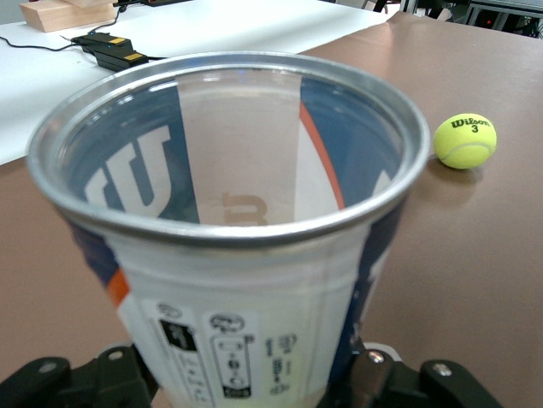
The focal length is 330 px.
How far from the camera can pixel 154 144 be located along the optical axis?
0.440 ft

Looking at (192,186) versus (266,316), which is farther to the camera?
(192,186)

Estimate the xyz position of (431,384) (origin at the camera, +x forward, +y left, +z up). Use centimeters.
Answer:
(9.9, -4.9, -5.5)

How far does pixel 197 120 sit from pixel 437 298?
0.804 ft

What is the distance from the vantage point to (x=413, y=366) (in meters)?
0.23

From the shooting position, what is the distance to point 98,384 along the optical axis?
94 millimetres

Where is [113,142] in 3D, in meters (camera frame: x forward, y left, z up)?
(0.121, 0.057, 0.022)

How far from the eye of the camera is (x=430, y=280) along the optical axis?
287 millimetres

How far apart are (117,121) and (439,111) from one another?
0.54 metres

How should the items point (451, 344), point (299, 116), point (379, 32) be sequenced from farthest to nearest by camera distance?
1. point (379, 32)
2. point (451, 344)
3. point (299, 116)

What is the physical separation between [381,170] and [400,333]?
18.6 centimetres

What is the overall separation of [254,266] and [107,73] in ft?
2.29

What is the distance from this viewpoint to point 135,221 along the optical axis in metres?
0.06

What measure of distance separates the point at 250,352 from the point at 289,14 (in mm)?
1112

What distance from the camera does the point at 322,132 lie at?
0.449ft

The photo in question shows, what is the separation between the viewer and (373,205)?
7.0cm

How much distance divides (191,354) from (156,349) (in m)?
0.01

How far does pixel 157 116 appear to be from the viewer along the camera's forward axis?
0.431ft

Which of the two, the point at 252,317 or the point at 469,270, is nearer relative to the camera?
the point at 252,317

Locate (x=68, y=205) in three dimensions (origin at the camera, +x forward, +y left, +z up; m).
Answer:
(0.066, 0.040, 0.000)

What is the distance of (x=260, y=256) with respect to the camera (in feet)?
0.22

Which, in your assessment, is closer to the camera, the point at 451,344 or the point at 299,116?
the point at 299,116

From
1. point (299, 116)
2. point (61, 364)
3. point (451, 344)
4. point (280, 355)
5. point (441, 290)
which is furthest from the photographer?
point (441, 290)
